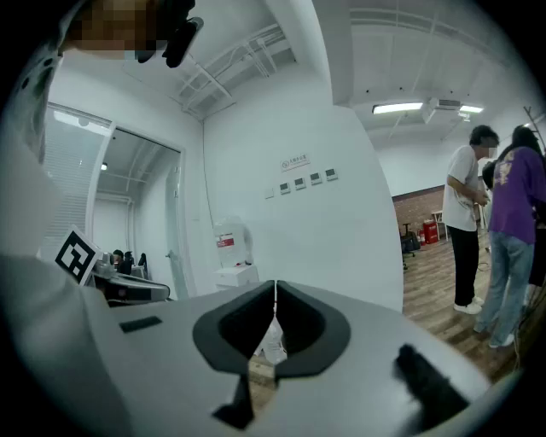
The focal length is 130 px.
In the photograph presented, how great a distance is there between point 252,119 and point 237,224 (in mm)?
1296

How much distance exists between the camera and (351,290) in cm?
85.1

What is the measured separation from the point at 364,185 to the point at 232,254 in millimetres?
1214

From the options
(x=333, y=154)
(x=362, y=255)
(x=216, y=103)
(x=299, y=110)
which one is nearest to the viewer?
(x=362, y=255)

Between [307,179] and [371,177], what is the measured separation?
0.53 m

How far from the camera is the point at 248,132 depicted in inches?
53.18

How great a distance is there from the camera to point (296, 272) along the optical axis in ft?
3.40

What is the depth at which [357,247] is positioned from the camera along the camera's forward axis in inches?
34.26

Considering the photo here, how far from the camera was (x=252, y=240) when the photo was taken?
1.22 meters

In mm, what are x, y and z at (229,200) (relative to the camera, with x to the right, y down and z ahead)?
(-496, -194, 1370)

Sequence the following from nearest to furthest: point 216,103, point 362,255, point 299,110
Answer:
point 362,255
point 299,110
point 216,103

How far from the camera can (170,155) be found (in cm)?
154.1

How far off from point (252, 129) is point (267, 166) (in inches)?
23.04

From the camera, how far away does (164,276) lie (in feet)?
5.73

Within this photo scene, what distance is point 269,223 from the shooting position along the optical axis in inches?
45.93

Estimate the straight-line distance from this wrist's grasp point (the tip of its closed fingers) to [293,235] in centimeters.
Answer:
98.5

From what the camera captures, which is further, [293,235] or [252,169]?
[252,169]

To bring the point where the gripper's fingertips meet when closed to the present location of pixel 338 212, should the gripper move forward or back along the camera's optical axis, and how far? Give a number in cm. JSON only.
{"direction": "forward", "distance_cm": 83.7}

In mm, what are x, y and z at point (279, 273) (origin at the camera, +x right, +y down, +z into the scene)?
(41, 499, 1096)

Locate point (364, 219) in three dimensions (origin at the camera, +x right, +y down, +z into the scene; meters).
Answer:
(0.682, 0.015, 0.862)

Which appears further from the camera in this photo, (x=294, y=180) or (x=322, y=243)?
(x=294, y=180)

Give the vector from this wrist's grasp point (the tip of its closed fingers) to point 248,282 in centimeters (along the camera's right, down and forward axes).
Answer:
(-21.8, 50.1, 92.1)

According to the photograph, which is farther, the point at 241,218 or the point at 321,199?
the point at 241,218

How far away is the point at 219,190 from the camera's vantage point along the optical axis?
144.3cm

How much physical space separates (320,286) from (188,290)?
1.37 metres

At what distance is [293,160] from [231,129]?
105.4 centimetres

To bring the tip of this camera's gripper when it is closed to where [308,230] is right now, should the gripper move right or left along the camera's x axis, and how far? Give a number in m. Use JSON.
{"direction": "right", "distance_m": 0.281}
